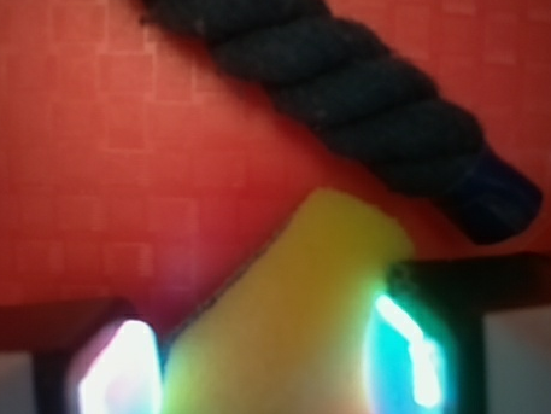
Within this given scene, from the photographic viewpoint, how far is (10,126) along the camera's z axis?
0.080 m

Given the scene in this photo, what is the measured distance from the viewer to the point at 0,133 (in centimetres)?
8.0

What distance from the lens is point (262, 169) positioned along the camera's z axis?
0.277ft

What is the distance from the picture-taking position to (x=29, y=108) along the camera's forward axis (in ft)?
0.260

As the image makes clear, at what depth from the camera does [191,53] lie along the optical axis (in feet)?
0.262
